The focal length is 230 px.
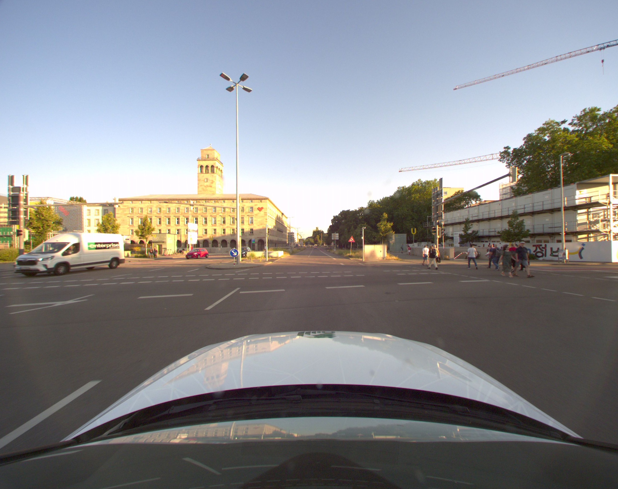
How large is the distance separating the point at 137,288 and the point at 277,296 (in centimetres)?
630

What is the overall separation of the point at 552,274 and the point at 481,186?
631cm

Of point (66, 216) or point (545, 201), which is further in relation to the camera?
point (66, 216)

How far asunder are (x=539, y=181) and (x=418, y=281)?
42629mm

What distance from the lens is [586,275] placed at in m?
12.4

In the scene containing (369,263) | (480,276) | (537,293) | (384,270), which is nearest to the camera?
(537,293)

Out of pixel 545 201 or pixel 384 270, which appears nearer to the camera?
pixel 384 270

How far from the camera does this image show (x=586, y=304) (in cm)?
584

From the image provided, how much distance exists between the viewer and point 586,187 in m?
26.2

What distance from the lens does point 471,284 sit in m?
9.20

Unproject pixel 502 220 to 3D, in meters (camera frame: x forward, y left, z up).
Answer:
(36.10, -29.49, 3.47)

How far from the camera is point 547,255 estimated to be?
27509 mm

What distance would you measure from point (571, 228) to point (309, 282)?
34.3 meters

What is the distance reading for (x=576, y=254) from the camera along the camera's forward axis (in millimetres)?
24580

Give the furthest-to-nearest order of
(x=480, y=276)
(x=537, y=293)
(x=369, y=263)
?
1. (x=369, y=263)
2. (x=480, y=276)
3. (x=537, y=293)

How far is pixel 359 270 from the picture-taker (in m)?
16.0

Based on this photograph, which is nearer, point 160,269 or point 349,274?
point 349,274

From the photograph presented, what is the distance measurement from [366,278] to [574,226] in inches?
1225

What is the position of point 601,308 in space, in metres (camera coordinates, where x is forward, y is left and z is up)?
(5.47, -6.82, -1.53)

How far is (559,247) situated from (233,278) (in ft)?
115

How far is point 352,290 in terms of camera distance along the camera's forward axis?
823cm

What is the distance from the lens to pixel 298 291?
318 inches

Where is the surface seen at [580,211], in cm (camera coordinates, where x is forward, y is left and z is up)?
(2616, -3019, 348)
